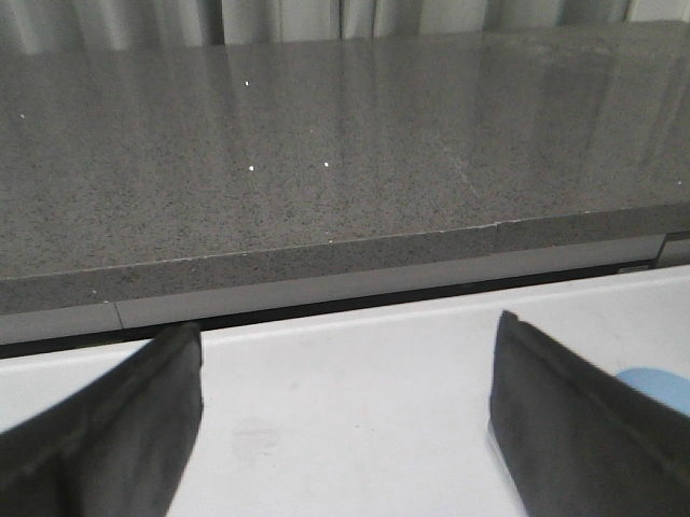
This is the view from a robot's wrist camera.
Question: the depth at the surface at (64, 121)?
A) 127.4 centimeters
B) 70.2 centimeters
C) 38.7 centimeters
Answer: B

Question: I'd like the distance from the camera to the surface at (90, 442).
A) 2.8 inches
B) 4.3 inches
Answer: A

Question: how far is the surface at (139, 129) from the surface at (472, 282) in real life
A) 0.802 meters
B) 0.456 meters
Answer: B

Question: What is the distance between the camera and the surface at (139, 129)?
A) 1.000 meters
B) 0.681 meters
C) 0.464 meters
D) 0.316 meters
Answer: B

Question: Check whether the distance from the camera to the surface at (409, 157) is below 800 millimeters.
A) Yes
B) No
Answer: A

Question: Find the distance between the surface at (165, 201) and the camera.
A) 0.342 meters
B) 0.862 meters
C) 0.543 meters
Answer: C

